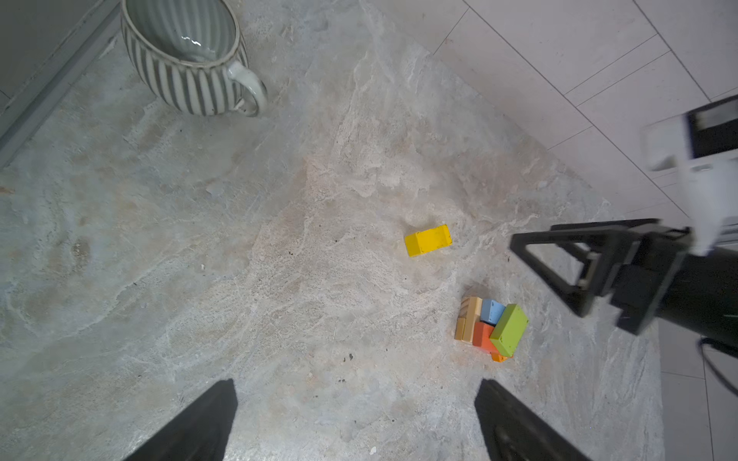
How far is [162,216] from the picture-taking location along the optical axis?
257 mm

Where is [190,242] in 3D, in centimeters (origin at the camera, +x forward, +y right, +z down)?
(26.3, -16.9, -0.3)

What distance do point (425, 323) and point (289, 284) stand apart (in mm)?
194

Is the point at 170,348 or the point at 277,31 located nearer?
the point at 170,348

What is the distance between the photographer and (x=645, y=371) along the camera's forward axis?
1.862 ft

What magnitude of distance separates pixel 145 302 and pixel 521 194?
592mm

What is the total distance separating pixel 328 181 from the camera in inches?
13.22

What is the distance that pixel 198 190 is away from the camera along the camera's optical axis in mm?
274

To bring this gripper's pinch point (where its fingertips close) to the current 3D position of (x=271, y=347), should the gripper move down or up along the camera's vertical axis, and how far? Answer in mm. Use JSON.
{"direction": "down", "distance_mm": 51}

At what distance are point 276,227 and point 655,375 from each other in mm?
869

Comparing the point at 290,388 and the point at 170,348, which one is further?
the point at 290,388

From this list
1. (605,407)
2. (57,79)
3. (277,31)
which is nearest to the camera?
(57,79)

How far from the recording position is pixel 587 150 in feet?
1.808

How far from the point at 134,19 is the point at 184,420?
0.301 m

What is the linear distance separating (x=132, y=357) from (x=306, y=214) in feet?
0.682

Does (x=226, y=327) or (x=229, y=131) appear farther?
(x=229, y=131)

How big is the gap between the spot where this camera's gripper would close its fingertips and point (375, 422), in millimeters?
261

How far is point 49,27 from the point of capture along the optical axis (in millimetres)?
254

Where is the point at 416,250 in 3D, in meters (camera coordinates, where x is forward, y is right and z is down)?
(0.352, 0.081, 0.007)

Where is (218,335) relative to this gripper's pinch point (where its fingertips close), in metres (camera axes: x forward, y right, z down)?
(0.166, -0.138, 0.033)

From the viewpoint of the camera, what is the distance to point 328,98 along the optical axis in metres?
0.358

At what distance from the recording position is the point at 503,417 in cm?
7.7

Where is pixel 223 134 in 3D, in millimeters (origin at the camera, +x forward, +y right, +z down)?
(293, -152, -119)

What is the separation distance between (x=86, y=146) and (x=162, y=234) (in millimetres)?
100

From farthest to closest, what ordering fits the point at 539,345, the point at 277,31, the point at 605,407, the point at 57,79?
the point at 605,407
the point at 539,345
the point at 277,31
the point at 57,79

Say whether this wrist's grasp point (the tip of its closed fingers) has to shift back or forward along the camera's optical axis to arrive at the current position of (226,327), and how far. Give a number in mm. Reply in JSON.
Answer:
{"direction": "forward", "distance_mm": 170}

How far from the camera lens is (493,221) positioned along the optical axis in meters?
0.452
